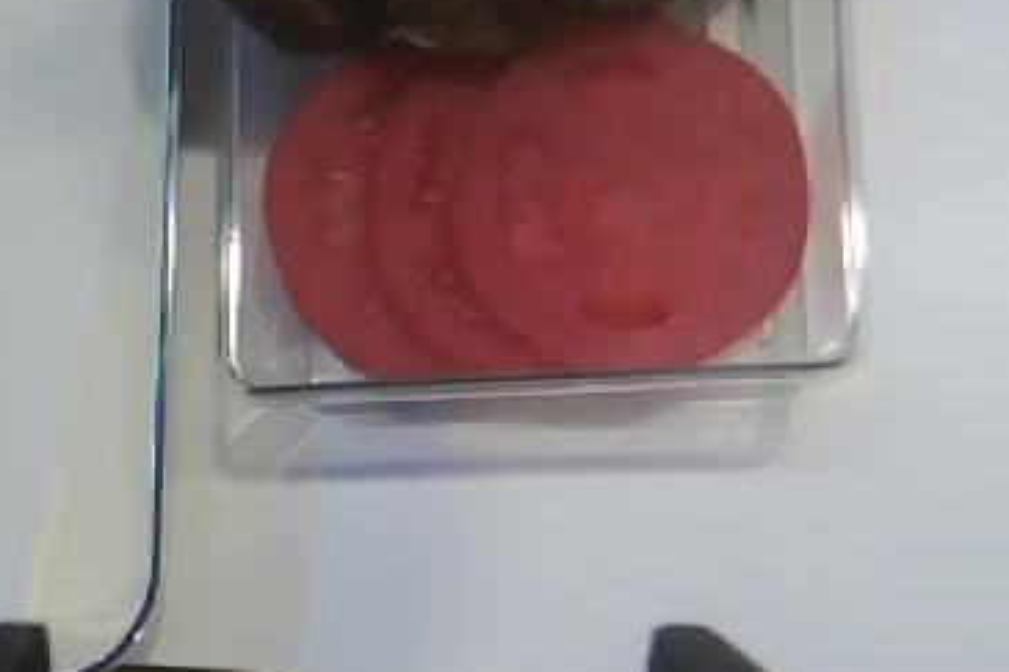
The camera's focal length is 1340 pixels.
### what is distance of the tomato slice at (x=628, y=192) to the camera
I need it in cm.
~30.0 centimetres

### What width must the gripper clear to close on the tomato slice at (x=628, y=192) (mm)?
~80 millimetres

